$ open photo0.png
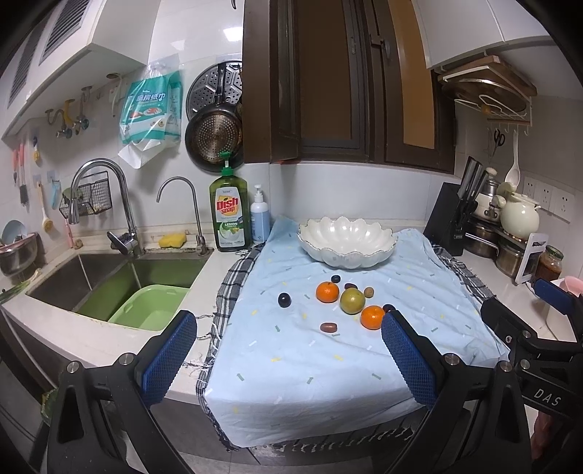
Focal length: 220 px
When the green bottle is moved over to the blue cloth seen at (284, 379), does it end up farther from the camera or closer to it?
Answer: Closer.
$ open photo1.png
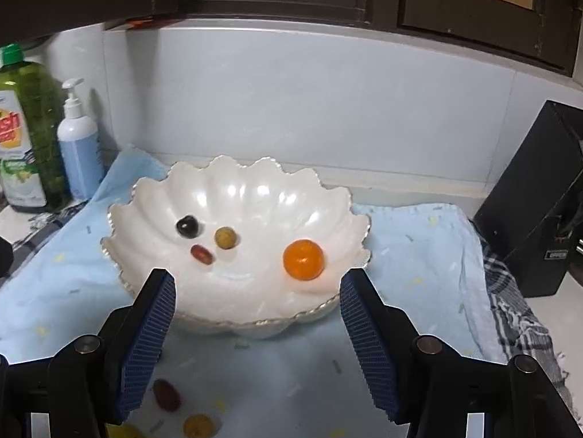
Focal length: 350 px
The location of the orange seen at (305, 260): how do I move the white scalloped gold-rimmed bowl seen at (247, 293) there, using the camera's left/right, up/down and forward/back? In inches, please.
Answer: Right by 2.3 in / up by 1.4 in / forward by 0.1 in.
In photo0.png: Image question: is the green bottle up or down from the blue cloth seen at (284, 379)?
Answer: Up.
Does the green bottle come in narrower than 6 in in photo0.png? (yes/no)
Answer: Yes.
